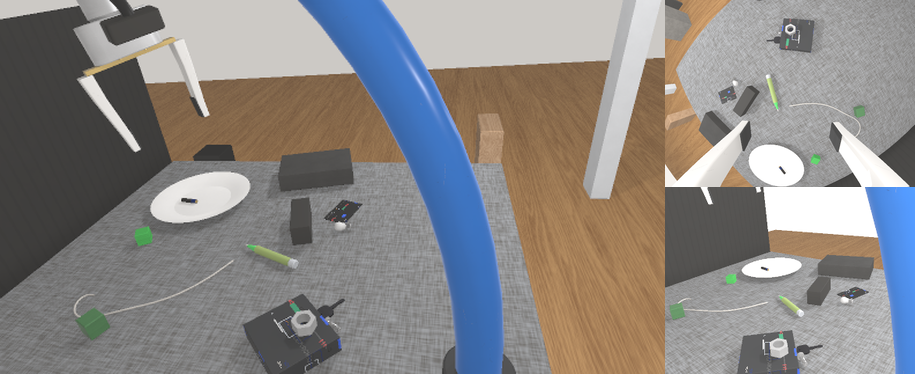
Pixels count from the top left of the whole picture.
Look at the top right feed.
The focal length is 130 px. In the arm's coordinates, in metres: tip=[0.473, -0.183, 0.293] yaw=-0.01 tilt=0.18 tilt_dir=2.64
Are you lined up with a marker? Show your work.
Marker: pixel (772, 90)
Spot straight below the gripper: (802, 95)
Error right in the picture ≈ -0.105 m
Error up in the picture ≈ 0.013 m
Picture right, in the arm's axes = (cos(yaw), sin(yaw)) = (cos(-0.01), sin(-0.01)) = (1.000, -0.010)
Picture up, in the arm's axes = (-sin(yaw), cos(yaw)) = (0.010, 1.000)
Move = error right × picture right + error up × picture up = -0.105 × (1.000, -0.010) + 0.013 × (0.010, 1.000) = (-0.105, 0.014) m
New position = tip + move = (0.473, -0.183) + (-0.105, 0.014) = (0.368, -0.169) m
Length of the move = √((-0.105)² + 0.014²) = 0.106 m
Lined up (within 0.02 m)? 0.106 ≥ 0.02, so no
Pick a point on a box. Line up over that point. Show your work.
Box: pixel (800, 36)
Spot straight below the gripper: (802, 95)
Error right in the picture ≈ -0.012 m
Error up in the picture ≈ 0.196 m
Picture right, in the arm's axes = (cos(yaw), sin(yaw)) = (cos(-0.01), sin(-0.01)) = (1.000, -0.010)
Picture up, in the arm's axes = (-sin(yaw), cos(yaw)) = (0.010, 1.000)
Move = error right × picture right + error up × picture up = -0.012 × (1.000, -0.010) + 0.196 × (0.010, 1.000) = (-0.010, 0.196) m
New position = tip + move = (0.473, -0.183) + (-0.010, 0.196) = (0.463, 0.013) m
Length of the move = √((-0.010)² + 0.196²) = 0.196 m
Lined up to begin with (within 0.02 m)? 0.196 ≥ 0.02, so no
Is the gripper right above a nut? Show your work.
Nut: pixel (789, 27)
Spot straight below the gripper: (802, 95)
Error right in the picture ≈ -0.045 m
Error up in the picture ≈ 0.229 m
Picture right, in the arm's axes = (cos(yaw), sin(yaw)) = (cos(-0.01), sin(-0.01)) = (1.000, -0.010)
Picture up, in the arm's axes = (-sin(yaw), cos(yaw)) = (0.010, 1.000)
Move = error right × picture right + error up × picture up = -0.045 × (1.000, -0.010) + 0.229 × (0.010, 1.000) = (-0.043, 0.229) m
New position = tip + move = (0.473, -0.183) + (-0.043, 0.229) = (0.430, 0.046) m
Length of the move = √((-0.043)² + 0.229²) = 0.233 m
Lined up (within 0.02 m)? 0.233 ≥ 0.02, so no
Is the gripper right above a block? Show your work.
Block: pixel (745, 100)
Spot straight below the gripper: (802, 95)
Error right in the picture ≈ -0.194 m
Error up in the picture ≈ -0.022 m
Picture right, in the arm's axes = (cos(yaw), sin(yaw)) = (cos(-0.01), sin(-0.01)) = (1.000, -0.010)
Picture up, in the arm's axes = (-sin(yaw), cos(yaw)) = (0.010, 1.000)
Move = error right × picture right + error up × picture up = -0.194 × (1.000, -0.010) + (-0.022) × (0.010, 1.000) = (-0.194, -0.020) m
New position = tip + move = (0.473, -0.183) + (-0.194, -0.020) = (0.279, -0.203) m
Length of the move = √((-0.194)² + (-0.020)²) = 0.195 m
Lined up (within 0.02 m)? 0.195 ≥ 0.02, so no
